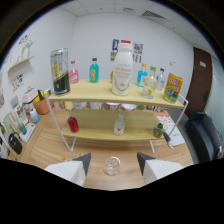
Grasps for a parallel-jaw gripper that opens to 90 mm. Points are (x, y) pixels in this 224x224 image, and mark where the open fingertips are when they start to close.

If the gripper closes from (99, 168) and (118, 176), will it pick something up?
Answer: No

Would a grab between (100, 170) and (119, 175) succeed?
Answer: No

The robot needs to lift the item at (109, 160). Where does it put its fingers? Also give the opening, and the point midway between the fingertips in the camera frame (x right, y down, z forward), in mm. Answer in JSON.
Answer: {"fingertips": [[103, 163], [121, 168]], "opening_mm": 85, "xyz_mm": [1, 241, 339]}

